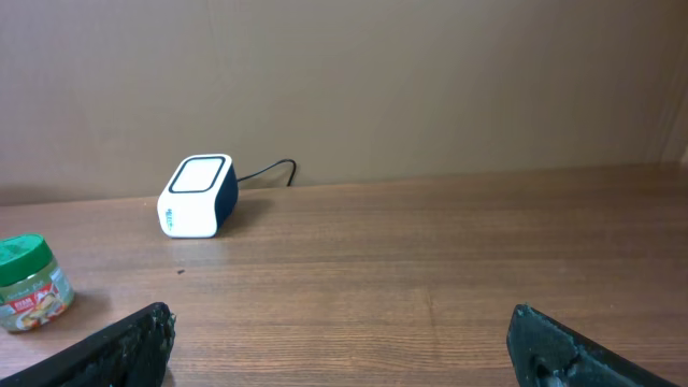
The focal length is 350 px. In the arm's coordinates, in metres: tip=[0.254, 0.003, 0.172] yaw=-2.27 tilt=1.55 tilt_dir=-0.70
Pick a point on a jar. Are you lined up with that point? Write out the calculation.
Jar: pixel (37, 294)
Spot straight below the gripper: below the image
Gap right in the image ≈ -0.328 m
Gap up in the image ≈ 0.204 m
Image right, in the arm's axes = (cos(yaw), sin(yaw)) = (cos(-2.27), sin(-2.27)) = (-0.644, -0.765)
Image up, in the arm's axes = (-sin(yaw), cos(yaw)) = (0.765, -0.644)
Move = gap right × image right + gap up × image up = -0.328 × (-0.644, -0.765) + 0.204 × (0.765, -0.644) = (0.367, 0.120) m
Target = tip + move = (0.254, 0.003) + (0.367, 0.120) = (0.621, 0.123) m
Distance to move = √(0.367² + 0.120²) = 0.386 m
Lined up (within 0.02 m)? 0.386 ≥ 0.02, so no
